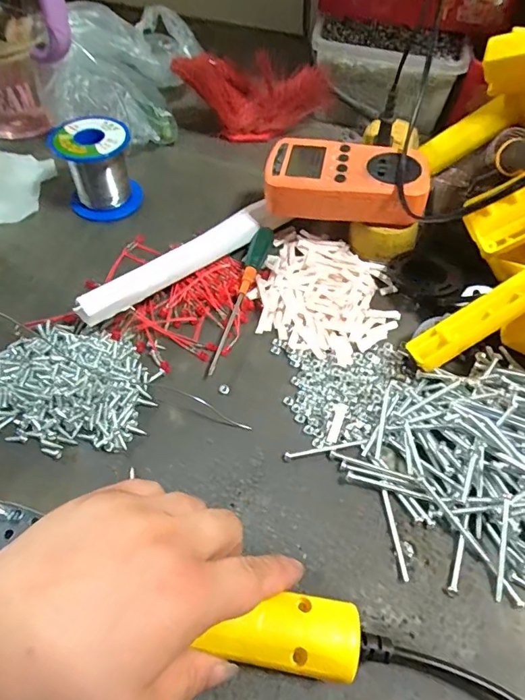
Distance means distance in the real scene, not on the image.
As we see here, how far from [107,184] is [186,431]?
0.245 meters

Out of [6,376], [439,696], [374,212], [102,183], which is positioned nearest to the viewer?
[439,696]

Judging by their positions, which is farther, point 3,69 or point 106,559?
point 3,69

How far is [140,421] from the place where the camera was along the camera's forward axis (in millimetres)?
308

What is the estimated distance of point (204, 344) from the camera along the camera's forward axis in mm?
349

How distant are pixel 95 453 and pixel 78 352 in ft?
0.244

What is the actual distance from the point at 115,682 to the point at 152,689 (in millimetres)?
23

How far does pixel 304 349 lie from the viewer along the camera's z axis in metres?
0.345

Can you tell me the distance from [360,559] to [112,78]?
0.491m

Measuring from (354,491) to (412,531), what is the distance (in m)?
0.039

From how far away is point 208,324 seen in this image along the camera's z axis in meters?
0.359

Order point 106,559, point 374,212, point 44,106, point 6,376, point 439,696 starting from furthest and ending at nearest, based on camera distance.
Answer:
point 44,106, point 374,212, point 6,376, point 439,696, point 106,559

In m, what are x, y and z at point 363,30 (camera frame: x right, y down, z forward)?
(0.118, -0.375, 0.542)

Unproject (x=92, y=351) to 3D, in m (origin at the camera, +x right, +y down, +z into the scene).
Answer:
(-0.119, 0.001, 0.324)

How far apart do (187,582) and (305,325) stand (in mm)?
214

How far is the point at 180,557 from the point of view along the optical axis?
0.193 m

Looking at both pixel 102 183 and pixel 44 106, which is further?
pixel 44 106

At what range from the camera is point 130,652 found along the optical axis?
0.163m

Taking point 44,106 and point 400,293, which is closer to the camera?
point 400,293

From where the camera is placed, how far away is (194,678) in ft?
0.650

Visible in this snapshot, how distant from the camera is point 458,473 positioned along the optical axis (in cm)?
28.5

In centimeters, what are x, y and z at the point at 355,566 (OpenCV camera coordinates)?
(5.2, 12.1, 25.8)

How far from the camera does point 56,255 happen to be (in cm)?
38.7
